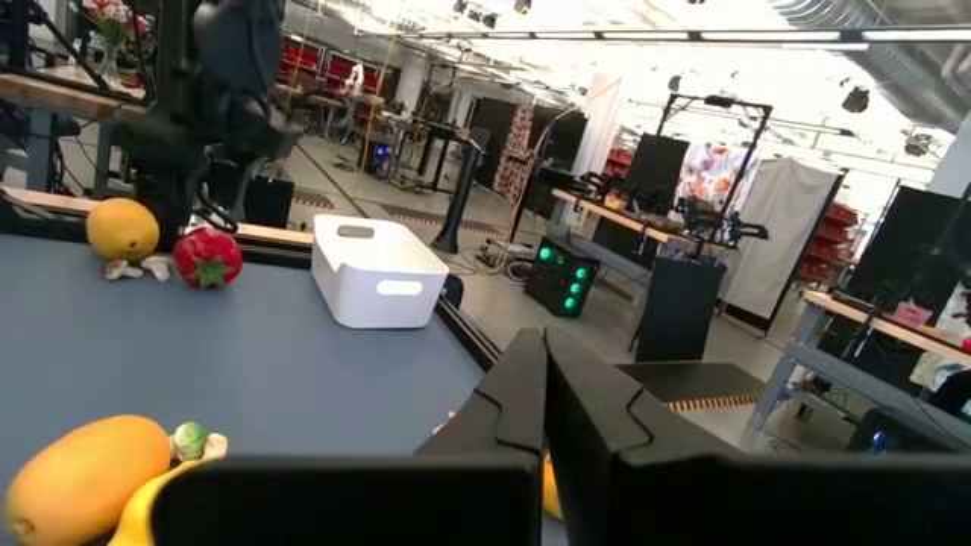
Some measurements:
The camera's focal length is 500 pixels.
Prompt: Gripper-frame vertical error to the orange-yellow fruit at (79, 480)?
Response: 127 millimetres down

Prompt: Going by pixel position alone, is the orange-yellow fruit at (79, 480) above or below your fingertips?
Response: below

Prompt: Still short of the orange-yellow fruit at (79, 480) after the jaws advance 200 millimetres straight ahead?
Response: no

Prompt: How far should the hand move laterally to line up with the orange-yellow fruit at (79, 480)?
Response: 212 millimetres to the left

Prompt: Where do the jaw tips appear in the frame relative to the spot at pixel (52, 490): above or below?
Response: above

